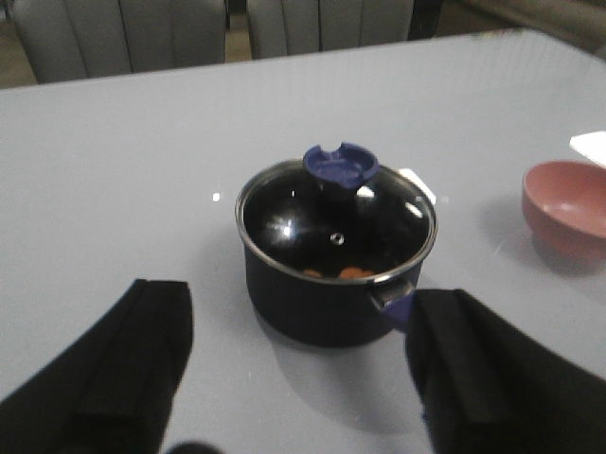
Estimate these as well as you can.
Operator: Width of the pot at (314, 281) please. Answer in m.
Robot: ~0.157 meters
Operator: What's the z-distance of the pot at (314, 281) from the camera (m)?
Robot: ~0.335 meters
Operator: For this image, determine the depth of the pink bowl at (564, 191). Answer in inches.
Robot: ~20.9 inches
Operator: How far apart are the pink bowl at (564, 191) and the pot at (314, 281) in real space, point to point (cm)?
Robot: ~35.4 centimeters
